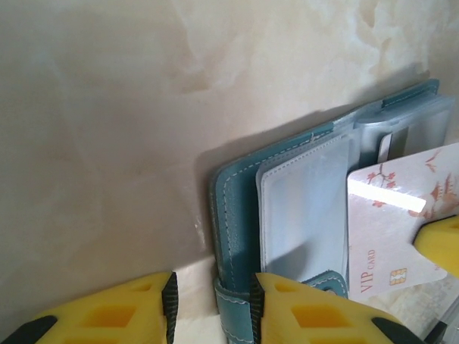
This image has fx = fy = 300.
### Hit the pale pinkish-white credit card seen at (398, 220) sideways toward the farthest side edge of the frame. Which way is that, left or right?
Left.

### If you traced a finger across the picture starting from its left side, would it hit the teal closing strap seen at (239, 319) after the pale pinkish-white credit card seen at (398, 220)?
No.

